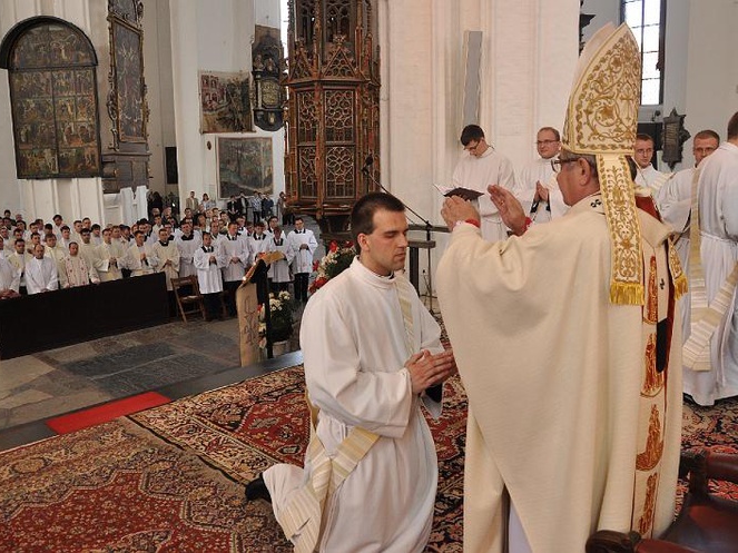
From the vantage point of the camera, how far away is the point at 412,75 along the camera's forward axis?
9.60 metres

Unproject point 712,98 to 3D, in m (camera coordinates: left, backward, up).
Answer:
(-5.96, -11.61, 3.09)

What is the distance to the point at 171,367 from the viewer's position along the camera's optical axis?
8437 mm

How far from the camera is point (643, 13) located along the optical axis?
2048 cm

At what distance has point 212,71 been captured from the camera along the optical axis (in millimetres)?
22446

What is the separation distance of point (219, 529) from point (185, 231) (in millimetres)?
9735

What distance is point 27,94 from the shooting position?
14.9m

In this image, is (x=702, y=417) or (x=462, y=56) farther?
(x=462, y=56)

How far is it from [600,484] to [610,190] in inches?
38.0

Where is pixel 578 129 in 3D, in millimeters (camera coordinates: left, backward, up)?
(-690, -2198, 484)

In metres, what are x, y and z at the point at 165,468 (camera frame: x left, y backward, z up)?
(1.41, -4.54, -1.33)

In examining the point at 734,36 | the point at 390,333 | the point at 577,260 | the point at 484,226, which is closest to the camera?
the point at 577,260

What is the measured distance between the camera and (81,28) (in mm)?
14569

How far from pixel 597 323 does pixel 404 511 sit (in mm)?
1499

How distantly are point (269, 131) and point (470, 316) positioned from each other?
2286cm

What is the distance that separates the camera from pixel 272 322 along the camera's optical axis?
804 centimetres

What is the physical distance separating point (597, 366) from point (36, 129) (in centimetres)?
1585

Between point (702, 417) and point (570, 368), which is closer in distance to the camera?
point (570, 368)

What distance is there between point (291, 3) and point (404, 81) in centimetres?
192

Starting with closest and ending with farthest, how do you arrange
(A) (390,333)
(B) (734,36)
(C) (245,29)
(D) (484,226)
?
(A) (390,333) → (D) (484,226) → (B) (734,36) → (C) (245,29)

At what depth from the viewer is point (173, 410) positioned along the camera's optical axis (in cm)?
564

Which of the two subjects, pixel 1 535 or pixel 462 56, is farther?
pixel 462 56

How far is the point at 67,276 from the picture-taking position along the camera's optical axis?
11.0 metres
